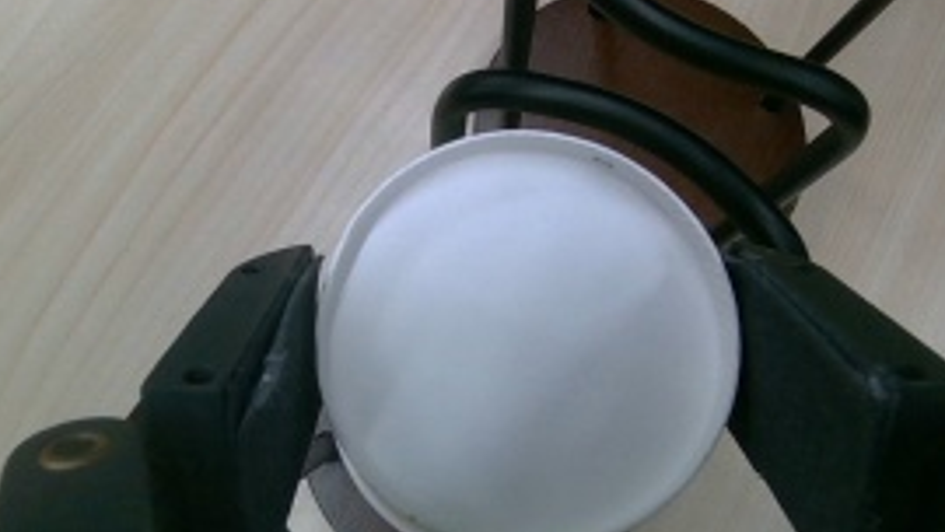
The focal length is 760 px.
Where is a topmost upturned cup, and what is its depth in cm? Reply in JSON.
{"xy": [530, 341], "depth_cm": 8.9}
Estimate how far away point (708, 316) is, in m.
0.09
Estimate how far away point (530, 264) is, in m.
0.09
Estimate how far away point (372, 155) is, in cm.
25.1
